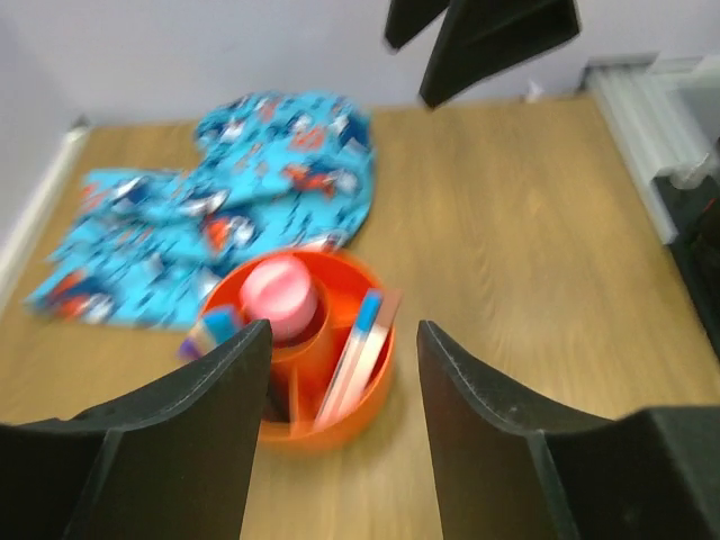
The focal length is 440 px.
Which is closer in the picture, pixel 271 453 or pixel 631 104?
pixel 271 453

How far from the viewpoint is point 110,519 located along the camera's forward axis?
6.0 centimetres

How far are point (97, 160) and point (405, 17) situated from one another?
1.581ft

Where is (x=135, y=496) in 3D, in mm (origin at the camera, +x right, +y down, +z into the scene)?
(-33, 32, 62)

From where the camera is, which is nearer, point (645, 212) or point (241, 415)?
point (241, 415)

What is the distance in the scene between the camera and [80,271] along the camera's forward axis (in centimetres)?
45.6

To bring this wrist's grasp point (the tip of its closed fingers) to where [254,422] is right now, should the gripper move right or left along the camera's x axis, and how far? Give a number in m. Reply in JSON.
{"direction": "left", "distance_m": 0.025}

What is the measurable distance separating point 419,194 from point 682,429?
48.2cm

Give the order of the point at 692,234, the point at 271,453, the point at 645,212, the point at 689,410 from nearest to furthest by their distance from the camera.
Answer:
the point at 689,410, the point at 271,453, the point at 692,234, the point at 645,212

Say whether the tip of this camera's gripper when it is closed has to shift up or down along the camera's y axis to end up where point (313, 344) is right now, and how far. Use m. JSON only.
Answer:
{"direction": "down", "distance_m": 0.026}

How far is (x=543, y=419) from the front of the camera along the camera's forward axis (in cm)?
6.8

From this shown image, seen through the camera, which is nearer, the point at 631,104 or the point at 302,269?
the point at 302,269

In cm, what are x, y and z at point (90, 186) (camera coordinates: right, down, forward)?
(-31.0, -10.2, 49.7)

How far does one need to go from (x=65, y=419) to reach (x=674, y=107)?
2.478 ft

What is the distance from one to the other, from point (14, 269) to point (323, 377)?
40.5cm

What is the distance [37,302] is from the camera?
1.439 ft

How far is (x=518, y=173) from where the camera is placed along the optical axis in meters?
0.508

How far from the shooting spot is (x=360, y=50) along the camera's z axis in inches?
23.13

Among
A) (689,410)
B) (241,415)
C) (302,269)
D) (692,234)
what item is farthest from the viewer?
(692,234)

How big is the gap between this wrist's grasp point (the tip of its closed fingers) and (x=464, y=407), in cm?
7.2

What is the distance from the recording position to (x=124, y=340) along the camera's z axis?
0.425 metres

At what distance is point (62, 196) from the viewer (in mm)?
541

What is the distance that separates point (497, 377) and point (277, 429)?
22.4cm

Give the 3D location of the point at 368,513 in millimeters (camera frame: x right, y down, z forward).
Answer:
(4, 180, 330)

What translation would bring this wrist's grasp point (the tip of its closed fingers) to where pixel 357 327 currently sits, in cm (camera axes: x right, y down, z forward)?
(0.2, 1.7, 15.5)

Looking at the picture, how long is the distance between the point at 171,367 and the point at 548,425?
403 mm

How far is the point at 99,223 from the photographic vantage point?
482mm
